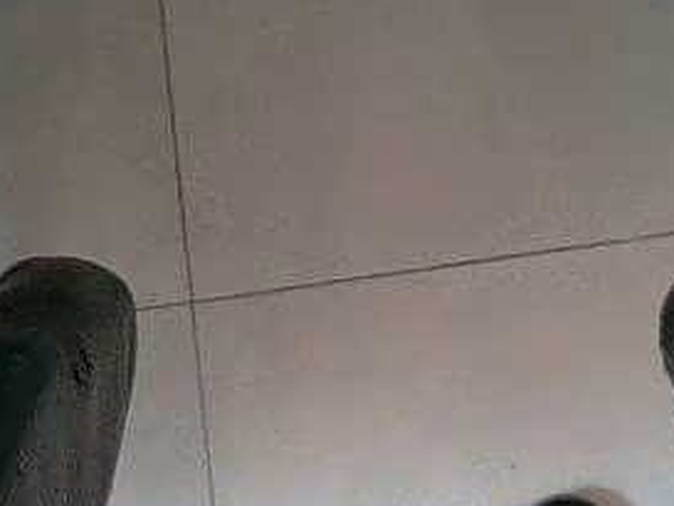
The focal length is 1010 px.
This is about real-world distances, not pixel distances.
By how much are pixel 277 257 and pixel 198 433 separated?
0.127 metres

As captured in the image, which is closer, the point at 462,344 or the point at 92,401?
the point at 92,401

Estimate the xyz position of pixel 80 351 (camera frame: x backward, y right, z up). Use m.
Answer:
(-0.085, -0.022, -0.008)

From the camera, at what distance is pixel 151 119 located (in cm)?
69.1

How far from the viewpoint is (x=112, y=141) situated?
0.694 m

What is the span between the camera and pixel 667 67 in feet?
2.119

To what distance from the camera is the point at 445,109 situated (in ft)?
2.168

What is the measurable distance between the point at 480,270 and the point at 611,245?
84mm

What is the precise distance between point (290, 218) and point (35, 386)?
1.953 ft

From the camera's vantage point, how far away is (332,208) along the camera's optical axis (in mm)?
665

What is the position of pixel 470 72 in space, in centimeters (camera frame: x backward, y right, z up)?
(-66.1, 8.8, 11.8)

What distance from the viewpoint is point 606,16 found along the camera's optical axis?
2.146ft

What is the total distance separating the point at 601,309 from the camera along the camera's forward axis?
24.96 inches

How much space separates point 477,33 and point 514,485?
0.295 meters

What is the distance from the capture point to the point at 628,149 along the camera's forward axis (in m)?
0.643

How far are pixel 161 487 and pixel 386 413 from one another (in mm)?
158

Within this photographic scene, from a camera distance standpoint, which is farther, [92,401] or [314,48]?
[314,48]

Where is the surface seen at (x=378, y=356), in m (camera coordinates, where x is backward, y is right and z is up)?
(-0.651, 0.027, -0.068)

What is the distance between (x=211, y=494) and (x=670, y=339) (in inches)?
23.01

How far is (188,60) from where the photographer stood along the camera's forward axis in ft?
2.267
